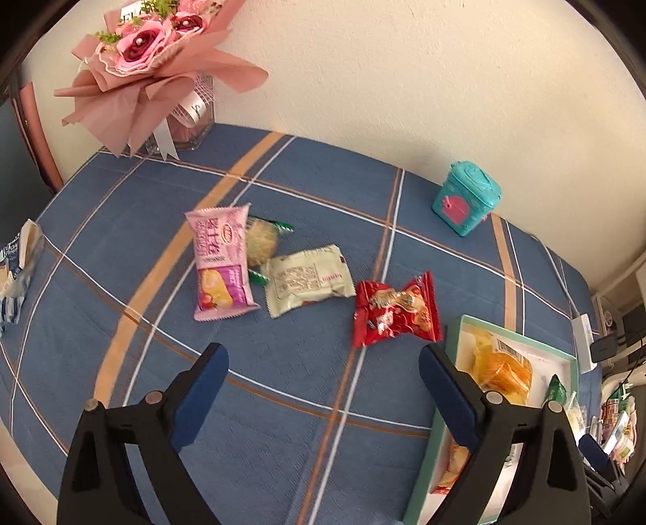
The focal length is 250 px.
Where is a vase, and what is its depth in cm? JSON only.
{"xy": [202, 128], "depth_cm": 34.9}
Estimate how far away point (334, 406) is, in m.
0.20
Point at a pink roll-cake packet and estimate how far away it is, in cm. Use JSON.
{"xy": [219, 265], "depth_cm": 20.0}
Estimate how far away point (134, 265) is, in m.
0.23
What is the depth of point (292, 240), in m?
0.27
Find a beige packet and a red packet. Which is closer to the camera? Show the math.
Beige packet: at (308, 280), depth ≈ 23.5 cm
Red packet: at (396, 315), depth ≈ 21.1 cm
Comparison: 21.1 < 23.5
Closer: red packet
